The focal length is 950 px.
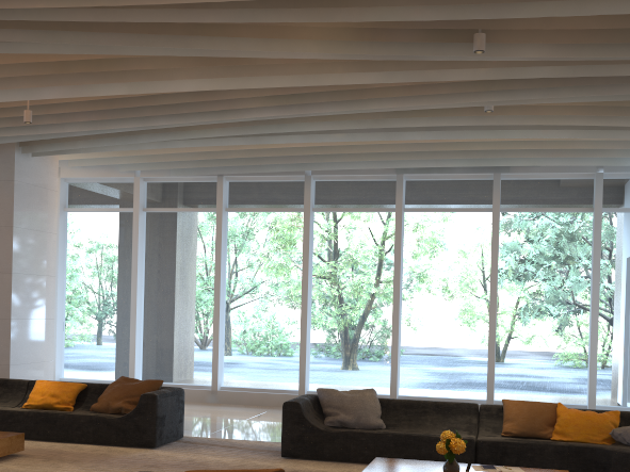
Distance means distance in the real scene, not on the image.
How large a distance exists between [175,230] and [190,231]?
0.82 feet

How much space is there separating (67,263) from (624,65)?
9.91 meters

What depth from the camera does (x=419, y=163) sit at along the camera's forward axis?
13.3 m

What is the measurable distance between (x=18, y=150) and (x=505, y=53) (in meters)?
7.57

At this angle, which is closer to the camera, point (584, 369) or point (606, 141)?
point (606, 141)

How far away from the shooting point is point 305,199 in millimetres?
14294

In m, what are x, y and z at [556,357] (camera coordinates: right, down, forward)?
(3.44, 1.74, 13.58)

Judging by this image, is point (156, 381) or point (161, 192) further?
point (161, 192)

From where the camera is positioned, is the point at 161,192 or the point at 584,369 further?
the point at 161,192

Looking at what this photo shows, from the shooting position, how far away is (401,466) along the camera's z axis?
7.75 m

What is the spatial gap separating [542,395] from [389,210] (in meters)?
3.47

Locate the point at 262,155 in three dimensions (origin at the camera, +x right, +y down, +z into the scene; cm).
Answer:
(-76, -116, 1371)

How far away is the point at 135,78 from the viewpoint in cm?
891

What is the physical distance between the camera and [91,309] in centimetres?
1513

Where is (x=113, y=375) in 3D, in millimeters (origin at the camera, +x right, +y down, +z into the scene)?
(-3246, 2243, 14957)

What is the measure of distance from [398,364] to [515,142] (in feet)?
11.8

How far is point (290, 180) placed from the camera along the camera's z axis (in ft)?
47.8

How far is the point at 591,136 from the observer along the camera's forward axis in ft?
35.8

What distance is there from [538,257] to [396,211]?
214cm

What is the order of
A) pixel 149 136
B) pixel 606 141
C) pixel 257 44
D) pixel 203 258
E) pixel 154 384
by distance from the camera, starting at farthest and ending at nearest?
pixel 203 258 > pixel 606 141 > pixel 149 136 > pixel 154 384 > pixel 257 44

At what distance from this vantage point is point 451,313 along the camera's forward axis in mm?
13937

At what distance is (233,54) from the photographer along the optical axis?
7660 millimetres

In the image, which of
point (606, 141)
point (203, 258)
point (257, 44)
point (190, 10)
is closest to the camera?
point (190, 10)
